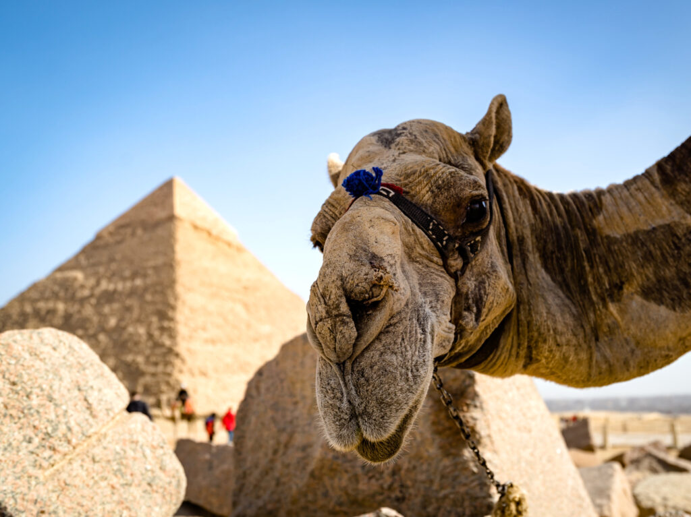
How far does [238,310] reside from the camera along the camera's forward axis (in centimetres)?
7344

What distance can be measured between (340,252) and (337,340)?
13.1 inches

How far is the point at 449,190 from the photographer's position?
251 cm

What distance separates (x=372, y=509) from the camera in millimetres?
4695

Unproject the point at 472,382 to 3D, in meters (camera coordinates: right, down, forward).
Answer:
(1.03, 1.01, 4.69)

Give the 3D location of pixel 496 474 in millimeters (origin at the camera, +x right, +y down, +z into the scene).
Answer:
(1150, 1640, 4375)

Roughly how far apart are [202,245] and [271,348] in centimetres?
1618

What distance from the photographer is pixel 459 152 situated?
2.97 metres

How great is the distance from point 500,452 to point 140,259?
73.1 m

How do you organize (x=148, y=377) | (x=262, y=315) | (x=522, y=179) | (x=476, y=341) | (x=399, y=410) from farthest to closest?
(x=262, y=315)
(x=148, y=377)
(x=522, y=179)
(x=476, y=341)
(x=399, y=410)

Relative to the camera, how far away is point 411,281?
7.14 feet

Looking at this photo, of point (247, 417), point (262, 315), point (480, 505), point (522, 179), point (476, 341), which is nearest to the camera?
point (476, 341)

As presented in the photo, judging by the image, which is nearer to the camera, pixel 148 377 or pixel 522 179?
pixel 522 179

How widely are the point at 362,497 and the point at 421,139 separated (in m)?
3.20

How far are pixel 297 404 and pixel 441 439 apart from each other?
1814 mm

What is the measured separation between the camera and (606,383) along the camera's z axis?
2848mm

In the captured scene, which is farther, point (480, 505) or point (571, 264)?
point (480, 505)

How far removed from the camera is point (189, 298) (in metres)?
67.5

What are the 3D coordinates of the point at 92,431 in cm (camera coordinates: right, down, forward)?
(-155, 106, 354)

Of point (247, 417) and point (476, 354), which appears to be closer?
point (476, 354)

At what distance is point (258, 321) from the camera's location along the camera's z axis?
75.2 meters

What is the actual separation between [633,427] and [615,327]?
61.8 m

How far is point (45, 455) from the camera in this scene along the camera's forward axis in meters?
3.24
